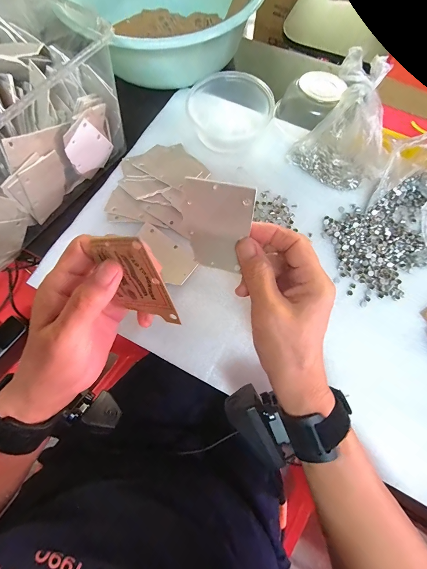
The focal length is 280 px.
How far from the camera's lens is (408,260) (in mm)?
328

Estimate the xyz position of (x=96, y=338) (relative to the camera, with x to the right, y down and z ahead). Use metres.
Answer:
(-0.094, 0.043, 0.221)

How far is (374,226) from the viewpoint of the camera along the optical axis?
1.112ft

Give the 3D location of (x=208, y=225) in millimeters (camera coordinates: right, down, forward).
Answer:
(-4, -49, 230)

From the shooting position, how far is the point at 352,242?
333mm

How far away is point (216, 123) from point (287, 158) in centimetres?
11.1

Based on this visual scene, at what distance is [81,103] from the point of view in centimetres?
30.6

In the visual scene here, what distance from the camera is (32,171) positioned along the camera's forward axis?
29.2 centimetres

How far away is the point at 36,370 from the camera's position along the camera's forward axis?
17.9 cm

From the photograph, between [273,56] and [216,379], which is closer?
[216,379]

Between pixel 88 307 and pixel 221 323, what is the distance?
164mm

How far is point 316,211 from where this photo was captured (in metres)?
0.356

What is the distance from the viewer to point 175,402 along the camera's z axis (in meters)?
0.442

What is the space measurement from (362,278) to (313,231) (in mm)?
80

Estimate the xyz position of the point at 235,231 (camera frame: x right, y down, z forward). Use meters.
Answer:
(0.018, -0.042, 0.221)

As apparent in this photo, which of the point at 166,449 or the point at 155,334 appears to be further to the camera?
the point at 166,449

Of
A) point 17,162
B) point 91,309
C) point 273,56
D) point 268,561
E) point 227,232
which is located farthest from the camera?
point 273,56

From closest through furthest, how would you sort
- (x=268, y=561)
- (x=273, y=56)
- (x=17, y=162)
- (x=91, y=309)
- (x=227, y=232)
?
(x=91, y=309)
(x=227, y=232)
(x=17, y=162)
(x=268, y=561)
(x=273, y=56)

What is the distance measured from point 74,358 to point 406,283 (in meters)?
0.350

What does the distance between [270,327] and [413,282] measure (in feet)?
0.757

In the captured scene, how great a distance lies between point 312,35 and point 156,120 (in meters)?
0.480

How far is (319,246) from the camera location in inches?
13.31

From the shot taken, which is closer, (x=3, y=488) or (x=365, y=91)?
(x=3, y=488)
